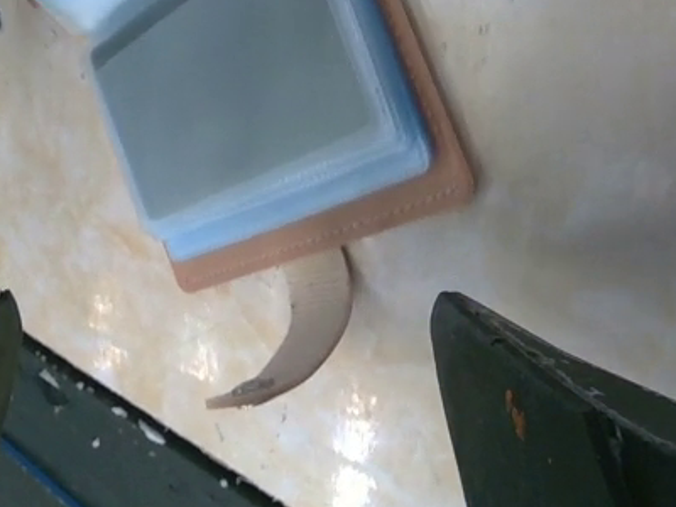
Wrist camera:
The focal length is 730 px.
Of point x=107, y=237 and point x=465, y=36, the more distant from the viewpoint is point x=107, y=237.
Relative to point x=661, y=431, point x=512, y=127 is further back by 6.9 cm.
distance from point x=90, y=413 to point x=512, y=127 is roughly 20.8 cm
